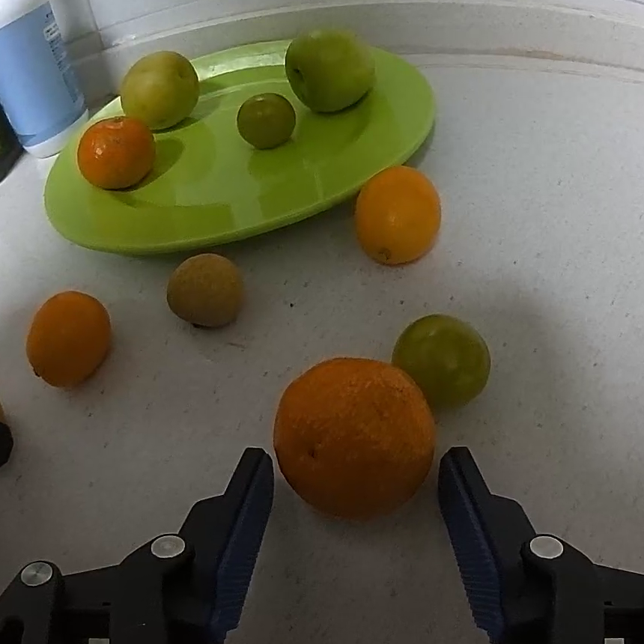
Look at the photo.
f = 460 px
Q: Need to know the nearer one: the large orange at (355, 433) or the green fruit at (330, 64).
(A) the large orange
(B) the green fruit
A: A
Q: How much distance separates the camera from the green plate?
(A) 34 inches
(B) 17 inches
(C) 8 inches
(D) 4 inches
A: C
